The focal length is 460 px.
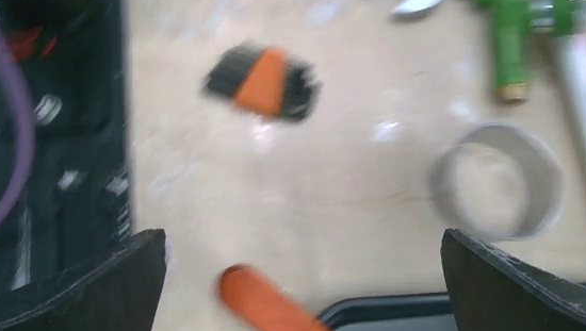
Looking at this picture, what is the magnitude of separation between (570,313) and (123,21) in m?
0.34

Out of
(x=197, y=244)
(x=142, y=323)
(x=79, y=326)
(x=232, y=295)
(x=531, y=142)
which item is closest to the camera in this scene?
(x=79, y=326)

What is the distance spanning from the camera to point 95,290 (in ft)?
0.32

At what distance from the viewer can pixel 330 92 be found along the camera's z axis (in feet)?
1.14

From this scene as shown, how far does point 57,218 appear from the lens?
298mm

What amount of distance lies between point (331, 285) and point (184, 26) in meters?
0.22

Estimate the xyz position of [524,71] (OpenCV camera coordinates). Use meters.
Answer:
(0.177, -0.071, 0.344)

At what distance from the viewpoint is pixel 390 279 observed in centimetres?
31.4

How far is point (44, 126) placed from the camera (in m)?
0.31

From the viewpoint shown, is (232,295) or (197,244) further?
(197,244)

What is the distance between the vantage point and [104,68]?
0.33m

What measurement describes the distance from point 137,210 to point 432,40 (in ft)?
0.85

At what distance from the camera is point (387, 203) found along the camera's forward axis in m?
0.33

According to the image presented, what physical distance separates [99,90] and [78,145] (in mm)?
40

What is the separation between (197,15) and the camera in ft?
1.16

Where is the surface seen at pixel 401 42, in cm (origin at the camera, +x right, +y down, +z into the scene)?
(8.7, -9.9, 36.6)

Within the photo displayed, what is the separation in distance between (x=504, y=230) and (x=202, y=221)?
21.6 centimetres

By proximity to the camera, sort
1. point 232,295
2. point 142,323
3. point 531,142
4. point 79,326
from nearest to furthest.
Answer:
point 79,326, point 142,323, point 232,295, point 531,142

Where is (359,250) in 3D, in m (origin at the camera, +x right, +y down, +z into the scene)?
(0.046, 0.059, 0.317)

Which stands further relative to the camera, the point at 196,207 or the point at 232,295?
the point at 196,207

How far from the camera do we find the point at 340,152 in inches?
13.20

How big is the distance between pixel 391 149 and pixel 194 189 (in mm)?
144

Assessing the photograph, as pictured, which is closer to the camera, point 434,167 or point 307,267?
point 307,267
